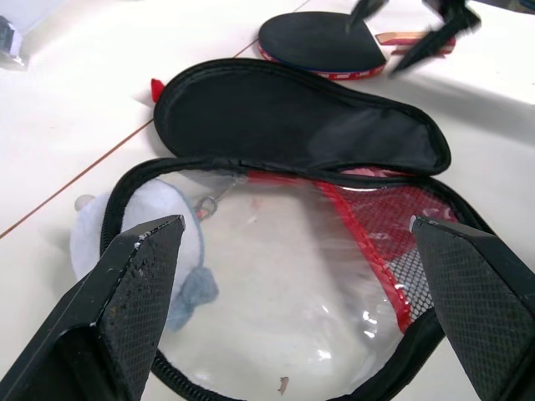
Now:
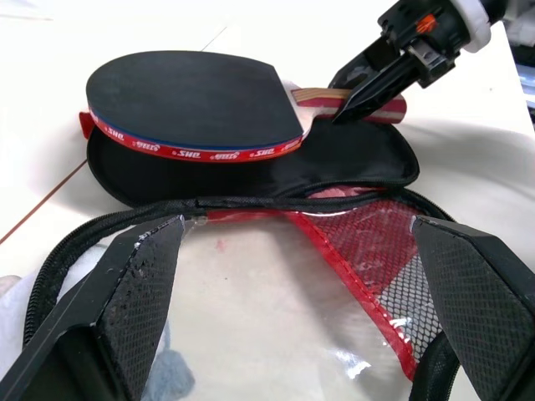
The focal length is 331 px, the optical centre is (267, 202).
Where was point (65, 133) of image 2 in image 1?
[139, 93]
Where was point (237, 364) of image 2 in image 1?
[256, 296]
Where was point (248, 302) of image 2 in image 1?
[273, 250]
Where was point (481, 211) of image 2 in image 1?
[507, 210]
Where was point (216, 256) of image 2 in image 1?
[251, 210]
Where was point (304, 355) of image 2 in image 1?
[313, 300]
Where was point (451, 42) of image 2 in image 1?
moved
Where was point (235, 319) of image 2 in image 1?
[259, 261]
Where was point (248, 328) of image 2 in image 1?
[269, 270]
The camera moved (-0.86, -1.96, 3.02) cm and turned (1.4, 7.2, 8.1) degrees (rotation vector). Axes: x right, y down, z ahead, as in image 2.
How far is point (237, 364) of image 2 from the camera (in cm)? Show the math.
Same point in image 1: (256, 296)
Lens distortion: small
With the camera's turn undone = (256, 296) rotated by (-1.4, -7.2, -8.1) degrees = (228, 309)
Disparity in y = 309 - 364 = -55 px
Pixels from centre = 309 - 202 = 107 px
Depth = (focal length * move down - pixels from centre * move ahead) / disparity = (331 * (-1.96) - 107 * 3.02) / (-55) = (-648.76 - 323.14) / (-55) = -971.9 / (-55) = 17.7 cm
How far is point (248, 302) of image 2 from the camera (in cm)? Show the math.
Same point in image 1: (273, 250)
Lens distortion: small
With the camera's turn undone = (273, 250) rotated by (-1.4, -7.2, -8.1) degrees = (239, 260)
Disparity in y = 260 - 302 = -42 px
Pixels from centre = 260 - 202 = 58 px
Depth = (focal length * move down - pixels from centre * move ahead) / disparity = (331 * (-1.96) - 58 * 3.02) / (-42) = (-648.76 - 175.16) / (-42) = -823.92 / (-42) = 19.6 cm
